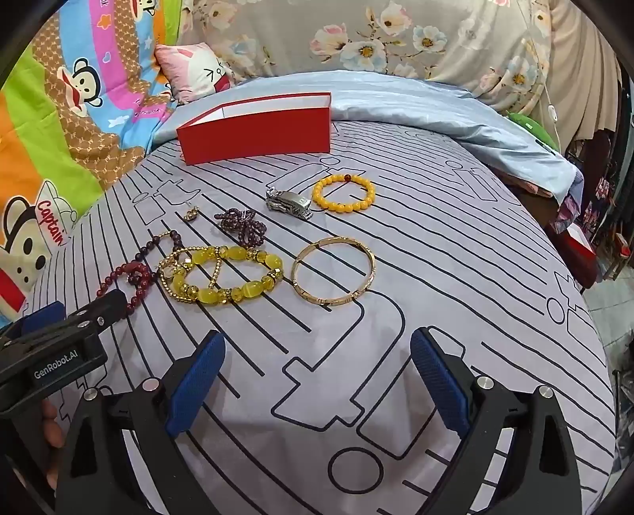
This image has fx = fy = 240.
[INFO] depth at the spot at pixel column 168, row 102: 566 millimetres.
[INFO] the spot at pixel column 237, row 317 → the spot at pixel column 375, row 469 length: 117 millimetres.
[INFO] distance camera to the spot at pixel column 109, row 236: 215 millimetres.
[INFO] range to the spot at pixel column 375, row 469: 83 millimetres.
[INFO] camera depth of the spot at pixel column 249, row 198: 237 millimetres.
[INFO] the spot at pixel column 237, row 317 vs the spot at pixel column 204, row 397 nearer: The spot at pixel column 204, row 397.
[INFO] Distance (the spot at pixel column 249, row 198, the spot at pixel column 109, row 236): 186 millimetres.
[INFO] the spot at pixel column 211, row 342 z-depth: 101 millimetres.
